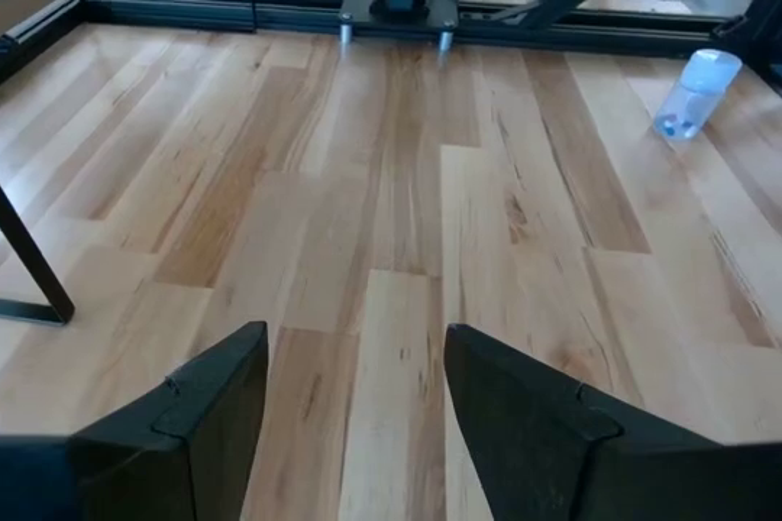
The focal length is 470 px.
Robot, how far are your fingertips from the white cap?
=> 40.1 centimeters in a straight line.
